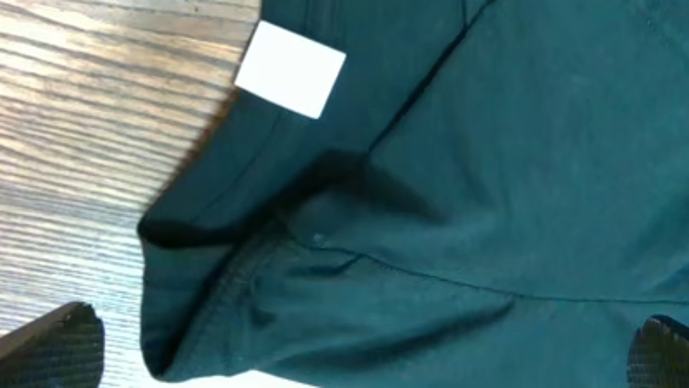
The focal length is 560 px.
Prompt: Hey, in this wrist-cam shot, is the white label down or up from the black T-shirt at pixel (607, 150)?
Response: up

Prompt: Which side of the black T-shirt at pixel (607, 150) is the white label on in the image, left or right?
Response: left

